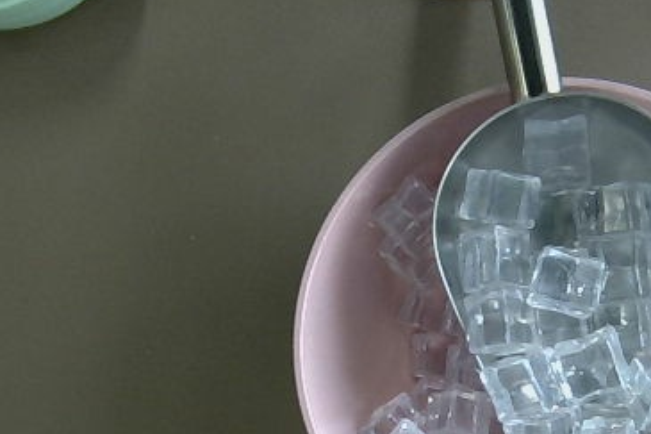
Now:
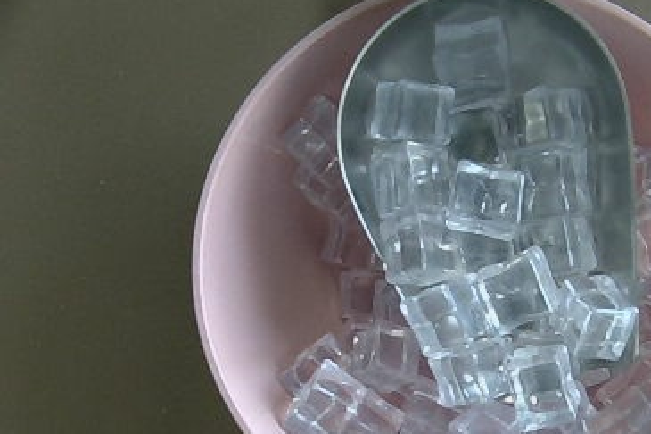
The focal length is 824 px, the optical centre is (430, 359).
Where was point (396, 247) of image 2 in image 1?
[479, 319]
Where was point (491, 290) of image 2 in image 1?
[567, 365]
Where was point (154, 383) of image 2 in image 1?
[230, 428]
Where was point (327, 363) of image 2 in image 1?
[406, 422]
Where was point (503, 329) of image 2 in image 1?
[575, 400]
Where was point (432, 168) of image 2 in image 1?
[515, 249]
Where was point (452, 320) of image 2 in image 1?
[528, 390]
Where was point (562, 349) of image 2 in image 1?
[630, 422]
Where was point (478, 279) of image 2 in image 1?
[556, 355]
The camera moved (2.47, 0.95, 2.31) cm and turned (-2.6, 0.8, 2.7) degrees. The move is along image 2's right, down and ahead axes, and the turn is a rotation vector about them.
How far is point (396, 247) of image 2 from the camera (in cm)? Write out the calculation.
Same point in image 1: (479, 319)
Lens distortion: small
Without the rotation = (479, 319) rotated by (2.6, -0.8, -2.7) degrees = (465, 279)
Parallax in x = 465 - 396 = 69 px
Pixels from centre = 465 - 430 = 35 px
Depth = (focal length × move right - pixels from centre × move ahead) / parallax = (824 × 2.47 - 35 × 2.31) / 69 = (2035.28 - 80.85) / 69 = 1954.43 / 69 = 28.3 cm
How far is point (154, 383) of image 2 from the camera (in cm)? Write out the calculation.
Same point in image 1: (230, 428)
Lens distortion: small
Without the rotation = (230, 428) rotated by (2.6, -0.8, -2.7) degrees = (221, 400)
Parallax in x = 221 - 154 = 67 px
Pixels from centre = 221 - 430 = -209 px
Depth = (focal length × move right - pixels from centre × move ahead) / parallax = (824 × 2.47 - (-209) × 2.31) / 67 = (2035.28 - (-482.79)) / 67 = 2518.07 / 67 = 37.6 cm
